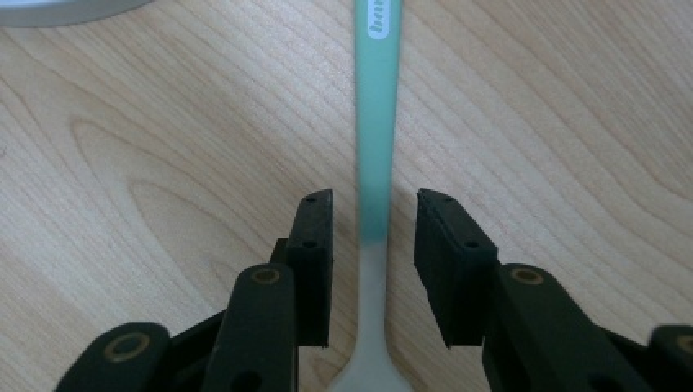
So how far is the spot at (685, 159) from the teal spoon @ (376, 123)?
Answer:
4.3 inches
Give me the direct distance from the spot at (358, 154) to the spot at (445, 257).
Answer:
2.2 inches
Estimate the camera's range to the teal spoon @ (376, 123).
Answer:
4.7 inches
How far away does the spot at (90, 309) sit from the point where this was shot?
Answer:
5.1 inches
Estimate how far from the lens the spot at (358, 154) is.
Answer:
4.8 inches
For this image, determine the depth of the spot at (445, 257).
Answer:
3.1 inches
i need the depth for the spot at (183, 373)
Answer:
2.4 inches
